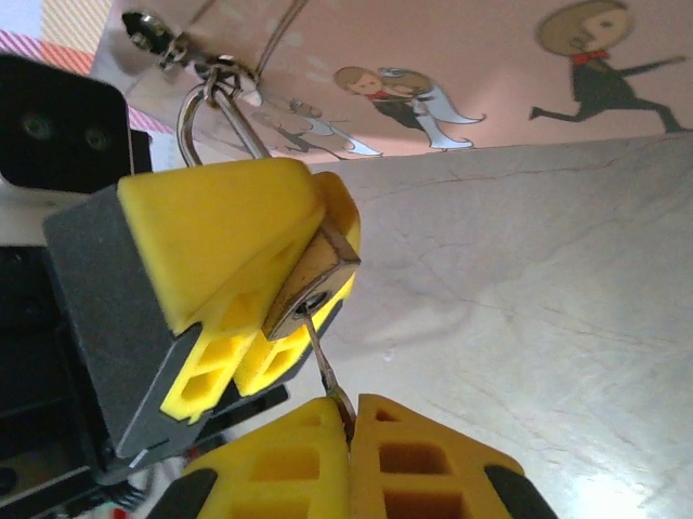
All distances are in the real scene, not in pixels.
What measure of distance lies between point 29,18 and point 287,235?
67.9 cm

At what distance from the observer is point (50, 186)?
0.13m

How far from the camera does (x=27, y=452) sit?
9.9cm

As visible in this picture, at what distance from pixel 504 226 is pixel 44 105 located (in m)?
0.16

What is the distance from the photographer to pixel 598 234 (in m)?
0.13

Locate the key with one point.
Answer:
(324, 366)

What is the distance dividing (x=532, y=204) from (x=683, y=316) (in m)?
0.06

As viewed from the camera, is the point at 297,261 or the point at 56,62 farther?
the point at 56,62

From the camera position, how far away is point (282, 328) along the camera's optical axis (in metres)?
0.10

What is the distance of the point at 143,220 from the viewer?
0.266 ft

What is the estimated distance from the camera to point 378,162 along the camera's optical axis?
22.6cm

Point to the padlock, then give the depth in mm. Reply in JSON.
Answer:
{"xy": [322, 270], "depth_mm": 89}

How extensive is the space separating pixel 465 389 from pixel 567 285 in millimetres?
61

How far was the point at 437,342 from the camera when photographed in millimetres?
188

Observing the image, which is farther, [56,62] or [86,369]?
[56,62]

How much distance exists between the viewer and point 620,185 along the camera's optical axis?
0.13 metres

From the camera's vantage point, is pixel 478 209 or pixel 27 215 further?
pixel 478 209

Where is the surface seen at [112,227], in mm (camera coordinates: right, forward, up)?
(-47, 86, 7)

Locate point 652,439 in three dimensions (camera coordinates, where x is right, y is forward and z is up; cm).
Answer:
(8.9, 12.1, -5.1)
